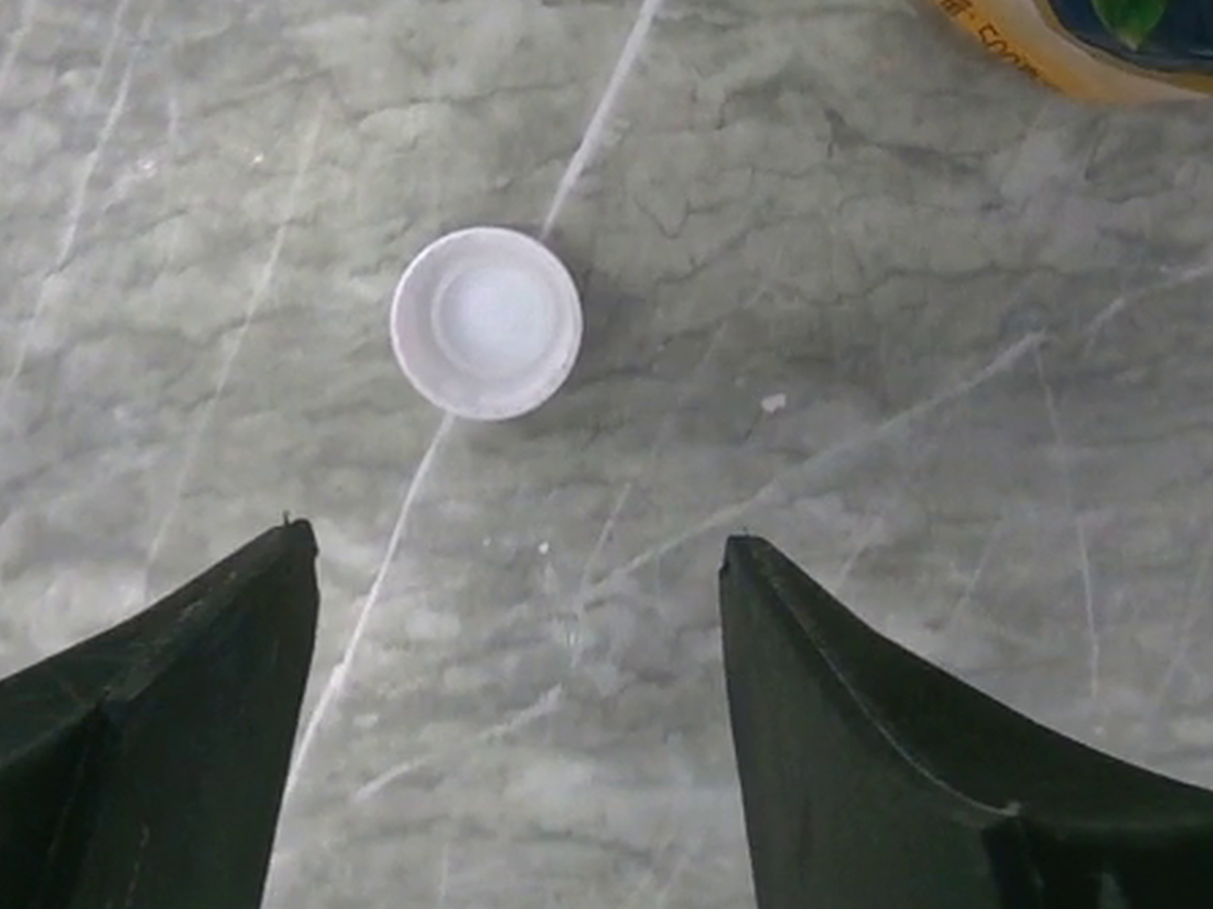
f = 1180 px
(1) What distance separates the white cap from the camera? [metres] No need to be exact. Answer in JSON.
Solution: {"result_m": 0.20}
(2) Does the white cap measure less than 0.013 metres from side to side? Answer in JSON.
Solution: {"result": false}
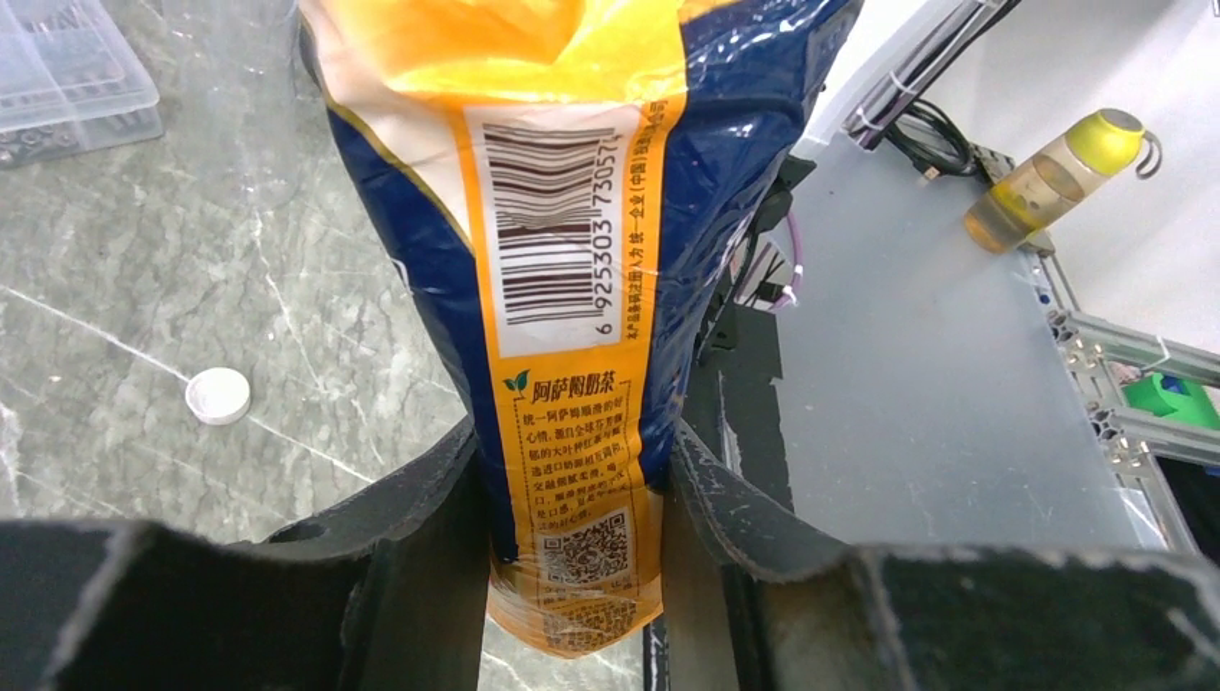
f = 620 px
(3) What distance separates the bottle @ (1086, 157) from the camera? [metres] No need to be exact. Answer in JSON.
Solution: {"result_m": 0.63}
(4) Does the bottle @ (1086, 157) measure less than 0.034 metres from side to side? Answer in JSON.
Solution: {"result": false}
